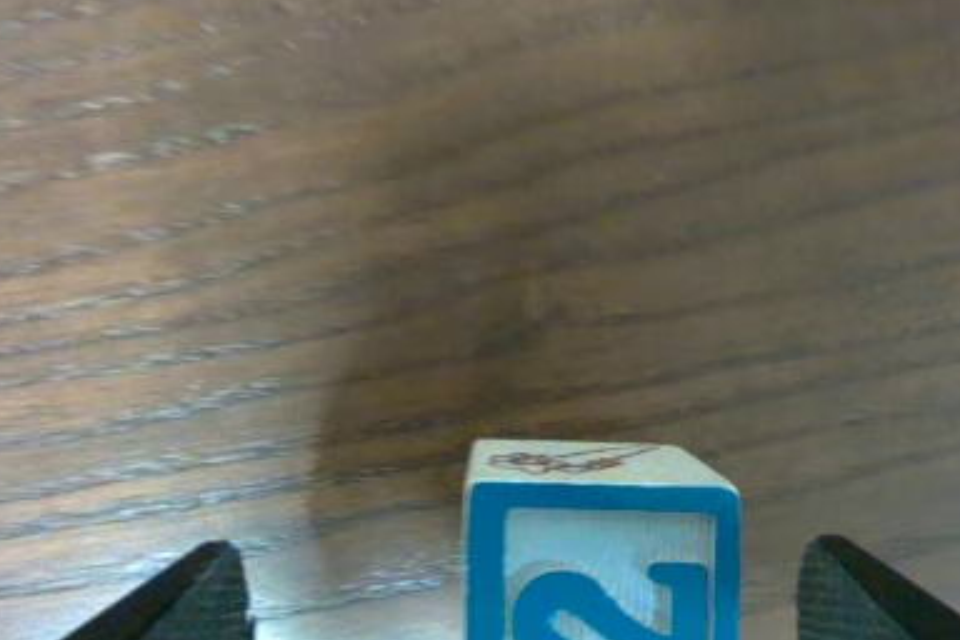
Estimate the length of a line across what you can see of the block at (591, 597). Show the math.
True size ≈ 2.9 cm
Opposite edges: (468, 597), (738, 597)
Size in pixels = 738 − 468 = 270 px
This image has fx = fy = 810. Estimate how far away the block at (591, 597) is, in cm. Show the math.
Distance = focal length × true size / size in pixels = 810 × 2.9 / 270 = 8.7 cm
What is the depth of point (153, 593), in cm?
8.0
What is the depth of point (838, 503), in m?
0.118
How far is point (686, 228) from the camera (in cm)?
11.8
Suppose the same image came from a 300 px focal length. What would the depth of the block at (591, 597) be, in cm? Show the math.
Distance = focal length × true size / size in pixels = 300 × 2.9 / 270 = 3.2 cm
